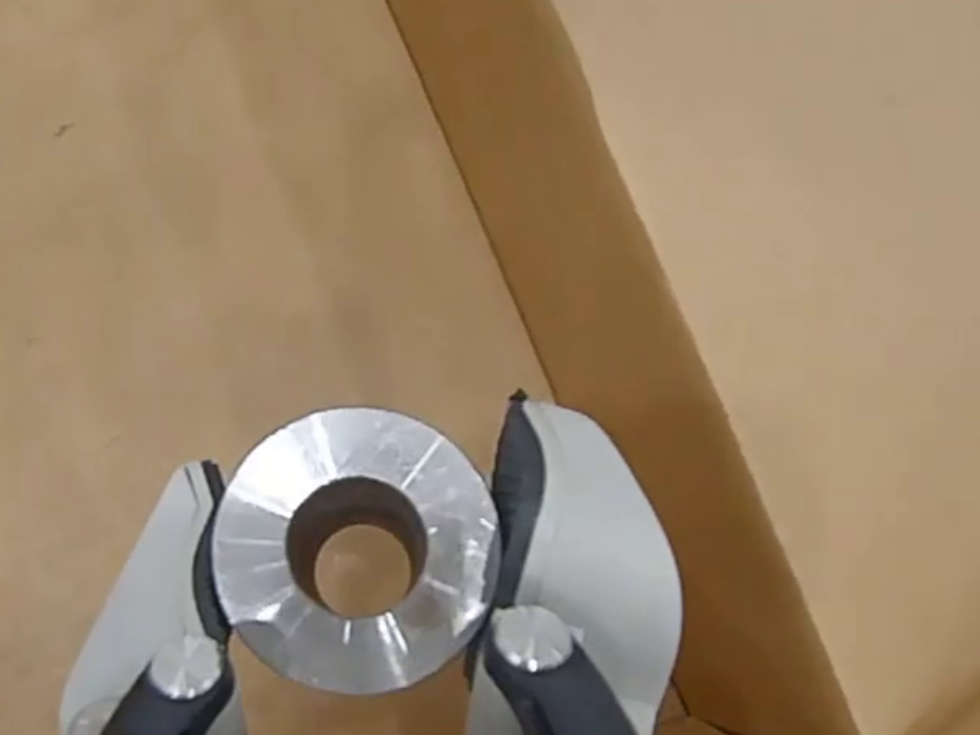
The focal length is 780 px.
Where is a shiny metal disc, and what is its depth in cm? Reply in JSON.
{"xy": [328, 471], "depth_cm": 11.2}
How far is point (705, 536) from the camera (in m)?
0.15
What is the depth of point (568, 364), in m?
0.18
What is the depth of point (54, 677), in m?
0.19
